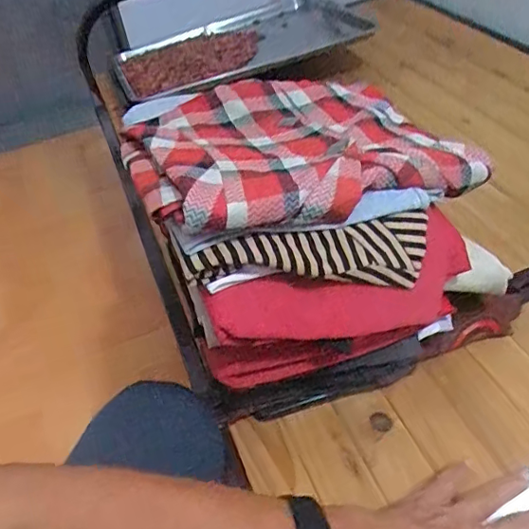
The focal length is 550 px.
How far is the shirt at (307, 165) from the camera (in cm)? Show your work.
Edge pixels: (133, 179), (484, 155)
Physical span ≈ 32.0 cm
Span in the image = √((484 − 133)² + (179 − 155)²) = 352 px
Depth = focal length × physical span / span in the image = 550 × 32.0 / 352 = 50.0 cm
